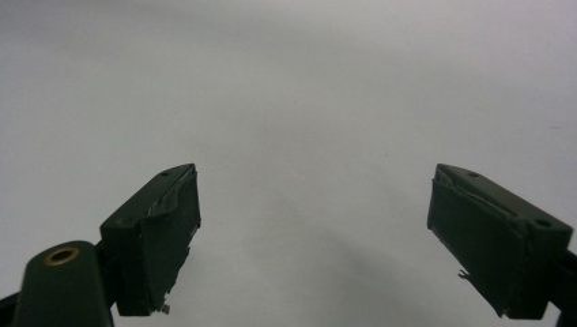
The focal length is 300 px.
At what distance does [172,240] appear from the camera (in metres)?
0.078

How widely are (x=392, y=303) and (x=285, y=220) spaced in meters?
0.055

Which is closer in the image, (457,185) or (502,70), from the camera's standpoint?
(457,185)

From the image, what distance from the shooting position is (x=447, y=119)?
0.177m

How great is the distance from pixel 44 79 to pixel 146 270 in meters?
0.165

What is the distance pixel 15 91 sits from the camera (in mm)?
162

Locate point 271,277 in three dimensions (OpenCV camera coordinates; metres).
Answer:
(-0.007, 0.046, 0.119)

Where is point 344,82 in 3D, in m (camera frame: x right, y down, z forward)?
(0.036, -0.051, 0.186)

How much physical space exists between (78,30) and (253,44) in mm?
117

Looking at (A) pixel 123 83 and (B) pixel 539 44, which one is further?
(B) pixel 539 44

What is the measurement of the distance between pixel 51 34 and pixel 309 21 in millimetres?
175

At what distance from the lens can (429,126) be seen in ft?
0.566

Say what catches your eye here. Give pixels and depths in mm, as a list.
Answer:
- bare grey mat (306, 102): 174 mm

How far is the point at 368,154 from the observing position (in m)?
0.157

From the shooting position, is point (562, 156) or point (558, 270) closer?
point (558, 270)

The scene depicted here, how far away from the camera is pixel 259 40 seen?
203 mm

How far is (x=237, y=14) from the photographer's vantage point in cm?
21.9

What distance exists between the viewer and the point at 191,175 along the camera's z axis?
0.091 meters
